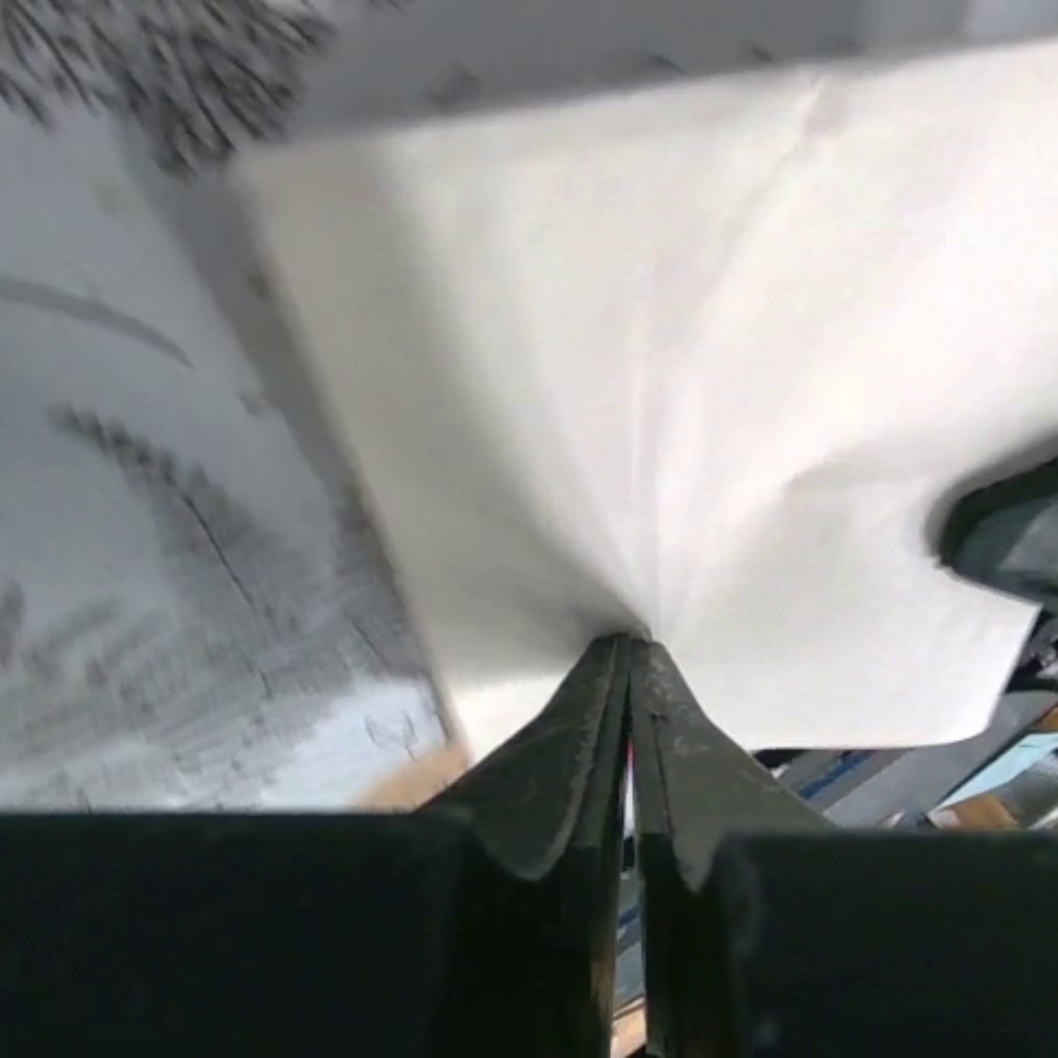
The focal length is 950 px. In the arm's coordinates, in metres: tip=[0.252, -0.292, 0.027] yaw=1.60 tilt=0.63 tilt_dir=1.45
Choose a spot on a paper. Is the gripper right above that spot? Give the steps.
Paper: pixel (708, 314)
Where the gripper would land: (572, 591)
Offset right in the image: about 0.012 m
Offset up in the image: about 0.065 m
Image right, in the arm's axes = (cos(yaw), sin(yaw)) = (cos(1.60), sin(1.60)) = (-0.029, 1.000)
Image up, in the arm's axes = (-sin(yaw), cos(yaw)) = (-1.000, -0.029)
Move = offset right * image right + offset up * image up = 0.012 * (-0.029, 1.000) + 0.065 * (-1.000, -0.029) = (-0.065, 0.010) m
Goal = tip + move = (0.252, -0.292) + (-0.065, 0.010) = (0.187, -0.282) m
Distance to move = sqrt((-0.065)^2 + 0.010^2) = 0.066 m
Lined up (within 0.02 m)? 0.066 >= 0.02, so no
